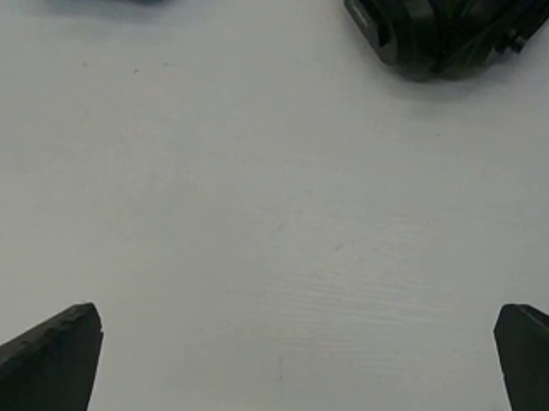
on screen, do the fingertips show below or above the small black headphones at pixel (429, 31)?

In the image, the fingertips are below the small black headphones at pixel (429, 31).

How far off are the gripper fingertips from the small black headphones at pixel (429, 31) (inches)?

11.9 in in a straight line.

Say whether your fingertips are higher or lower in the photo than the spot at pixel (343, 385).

The fingertips are higher in the photo.

